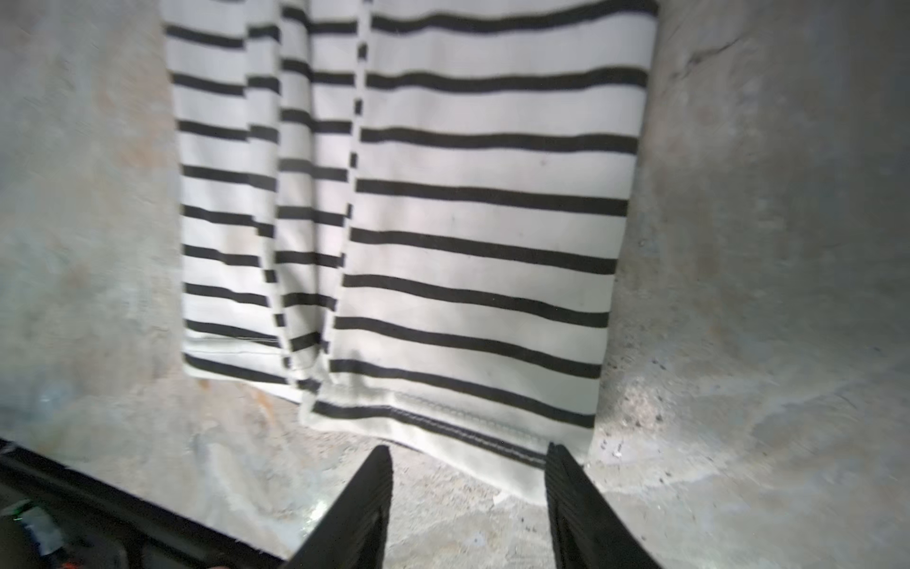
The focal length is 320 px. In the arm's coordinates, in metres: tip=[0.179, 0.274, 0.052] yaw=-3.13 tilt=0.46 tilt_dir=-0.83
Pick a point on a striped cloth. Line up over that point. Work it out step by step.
Striped cloth: at (409, 143)
Spot straight below the gripper: (491, 397)
Gap right in the picture ~ -0.034 m
Gap up in the picture ~ 0.095 m
Picture right, in the arm's axes = (cos(yaw), sin(yaw)) = (cos(-3.13), sin(-3.13)) = (-1.000, -0.012)
Picture up, in the arm's axes = (-sin(yaw), cos(yaw)) = (0.012, -1.000)
Move = gap right * picture right + gap up * picture up = -0.034 * (-1.000, -0.012) + 0.095 * (0.012, -1.000) = (0.035, -0.095) m
Goal = tip + move = (0.179, 0.274) + (0.035, -0.095) = (0.214, 0.179) m
Distance to move = sqrt(0.035**2 + (-0.095)**2) = 0.101 m
Lined up already (within 0.02 m)? 0.101 >= 0.02, so no
